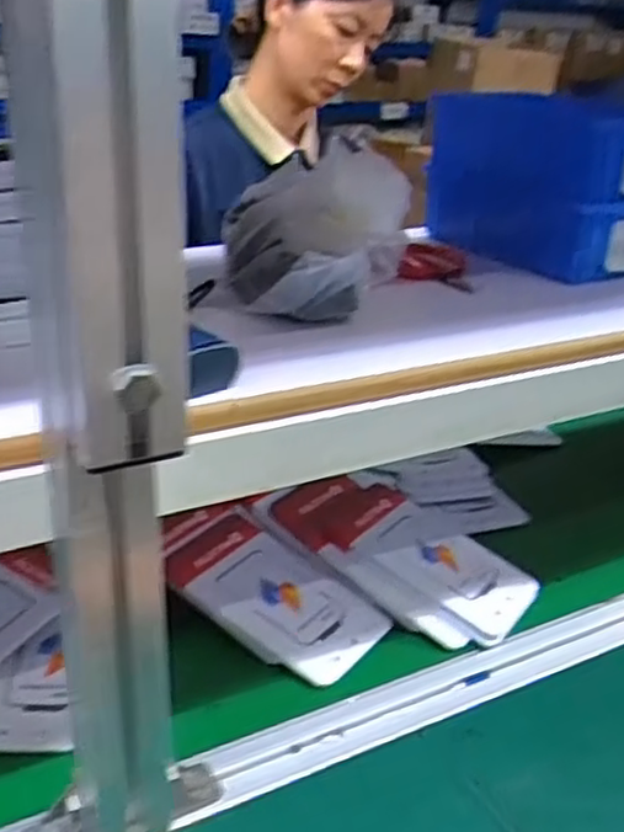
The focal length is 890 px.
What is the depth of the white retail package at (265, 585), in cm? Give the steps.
Edge pixels: (167, 520), (357, 663)
True size ~ 17.5 cm
Size in the image = sqrt((357 - 167)**2 + (663 - 520)**2) = 238 px
Depth = focal length * true size / size in the image = 890 * 17.5 / 238 = 65.4 cm
